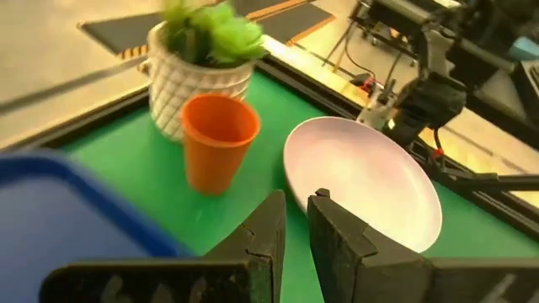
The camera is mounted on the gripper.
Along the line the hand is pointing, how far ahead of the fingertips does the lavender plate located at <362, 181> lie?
30.1 cm in the pointing direction.

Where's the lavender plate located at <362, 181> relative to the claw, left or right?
Right, no doubt.

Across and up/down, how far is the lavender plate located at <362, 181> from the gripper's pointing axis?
The gripper should go 13.5 cm right and 13.5 cm down.

